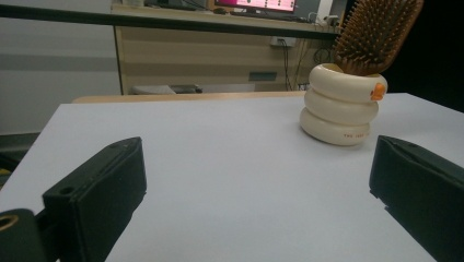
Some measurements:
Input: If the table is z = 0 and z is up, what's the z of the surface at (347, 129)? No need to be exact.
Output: About 30 millimeters
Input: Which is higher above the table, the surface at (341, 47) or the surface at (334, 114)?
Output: The surface at (341, 47)
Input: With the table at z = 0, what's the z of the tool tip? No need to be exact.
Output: About 99 millimeters
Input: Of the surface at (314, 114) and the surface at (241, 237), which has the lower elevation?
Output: The surface at (241, 237)
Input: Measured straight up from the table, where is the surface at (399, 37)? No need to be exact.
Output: About 149 millimeters
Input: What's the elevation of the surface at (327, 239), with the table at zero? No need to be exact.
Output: About 0 millimeters
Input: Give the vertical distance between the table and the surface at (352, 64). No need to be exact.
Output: About 107 millimeters
